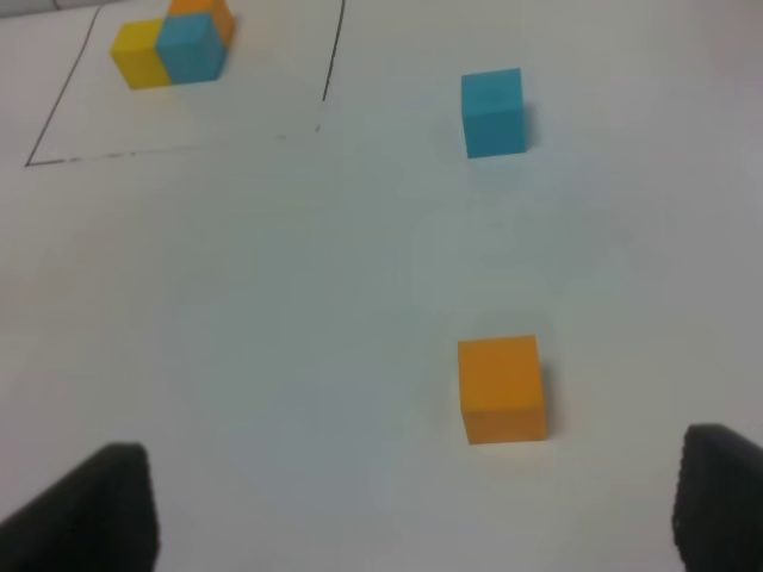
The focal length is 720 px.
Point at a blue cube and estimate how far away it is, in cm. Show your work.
Location: (491, 113)
Edge pixels: (488, 72), (497, 155)
Size in the image = sqrt((497 - 488)^2 + (155 - 72)^2) = 83 px
True size: about 5.6 cm
Distance = focal length * true size / size in the image = 720 * 5.6 / 83 = 48.6 cm
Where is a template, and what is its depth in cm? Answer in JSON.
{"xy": [173, 45], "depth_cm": 60.0}
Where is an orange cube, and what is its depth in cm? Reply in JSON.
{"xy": [501, 389], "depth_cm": 35.3}
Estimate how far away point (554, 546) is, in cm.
33.5
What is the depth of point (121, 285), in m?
0.498
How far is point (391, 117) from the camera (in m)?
0.548
